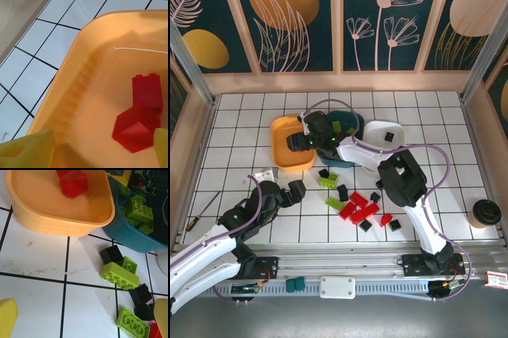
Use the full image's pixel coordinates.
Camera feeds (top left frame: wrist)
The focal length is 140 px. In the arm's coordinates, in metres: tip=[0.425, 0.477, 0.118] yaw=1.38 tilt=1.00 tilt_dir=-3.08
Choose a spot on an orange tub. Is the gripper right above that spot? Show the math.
Orange tub: at (69, 101)
Where the gripper would land: (122, 142)
Offset right in the image ≈ -0.077 m
Offset up in the image ≈ 0.062 m
Image right, in the arm's axes = (cos(yaw), sin(yaw)) = (cos(1.38), sin(1.38)) = (0.190, 0.982)
Image up, in the arm's axes = (-sin(yaw), cos(yaw)) = (-0.982, 0.190)
Move = offset right × image right + offset up × image up = -0.077 × (0.190, 0.982) + 0.062 × (-0.982, 0.190) = (-0.076, -0.064) m
Goal = tip + move = (0.425, 0.477) + (-0.076, -0.064) = (0.349, 0.413) m
Length of the move = √((-0.076)² + (-0.064)²) = 0.099 m
Lined up (within 0.02 m)? 0.099 ≥ 0.02, so no
